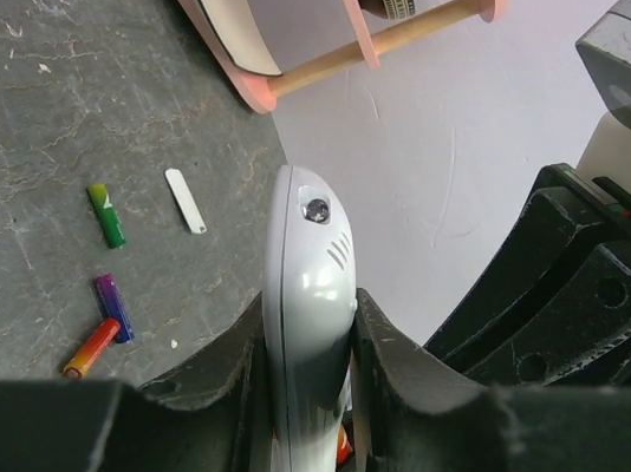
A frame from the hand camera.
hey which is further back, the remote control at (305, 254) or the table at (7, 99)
The table is more distant.
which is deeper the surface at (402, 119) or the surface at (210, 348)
That would be the surface at (402, 119).
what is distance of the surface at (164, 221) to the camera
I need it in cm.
Looks like 37.5 centimetres.
